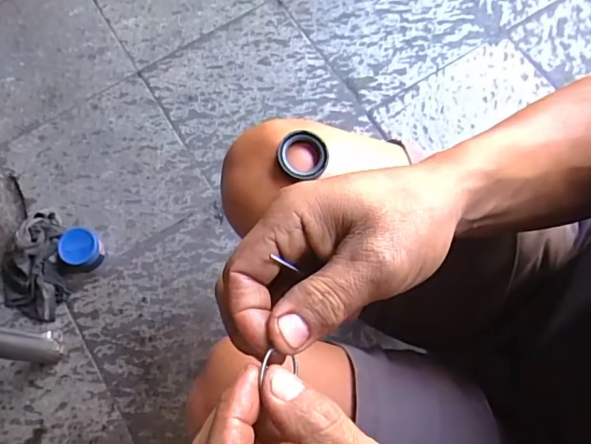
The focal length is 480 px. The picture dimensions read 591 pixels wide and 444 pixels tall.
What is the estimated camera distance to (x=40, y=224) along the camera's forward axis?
745 millimetres

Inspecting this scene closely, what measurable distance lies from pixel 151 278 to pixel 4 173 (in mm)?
332

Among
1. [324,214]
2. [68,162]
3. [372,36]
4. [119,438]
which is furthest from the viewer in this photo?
[372,36]

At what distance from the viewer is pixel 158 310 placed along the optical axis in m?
0.73

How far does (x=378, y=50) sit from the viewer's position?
0.88 metres

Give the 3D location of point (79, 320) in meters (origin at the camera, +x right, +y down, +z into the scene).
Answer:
(-0.342, 0.156, 0.720)

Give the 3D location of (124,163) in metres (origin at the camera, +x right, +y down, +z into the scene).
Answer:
(-0.297, -0.100, 0.808)

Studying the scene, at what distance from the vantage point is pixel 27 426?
26.28 inches

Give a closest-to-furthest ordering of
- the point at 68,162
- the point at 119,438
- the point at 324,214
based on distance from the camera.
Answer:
the point at 324,214
the point at 119,438
the point at 68,162

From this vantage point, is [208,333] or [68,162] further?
[68,162]

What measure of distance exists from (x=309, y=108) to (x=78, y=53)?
443 mm

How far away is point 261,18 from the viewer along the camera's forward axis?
0.90m

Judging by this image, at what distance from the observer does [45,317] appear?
2.336 ft

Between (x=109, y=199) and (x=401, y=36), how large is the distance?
0.59 metres

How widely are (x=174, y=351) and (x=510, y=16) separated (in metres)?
0.83

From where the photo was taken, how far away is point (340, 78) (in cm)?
86.5

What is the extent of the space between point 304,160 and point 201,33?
2.121 feet

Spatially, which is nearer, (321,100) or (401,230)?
(401,230)

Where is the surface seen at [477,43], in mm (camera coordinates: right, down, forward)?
(317, -312, 885)

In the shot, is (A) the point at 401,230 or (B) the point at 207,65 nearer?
(A) the point at 401,230

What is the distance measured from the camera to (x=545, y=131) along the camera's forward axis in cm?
31.2

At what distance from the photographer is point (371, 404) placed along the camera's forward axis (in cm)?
33.5

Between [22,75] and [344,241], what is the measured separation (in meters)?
0.88
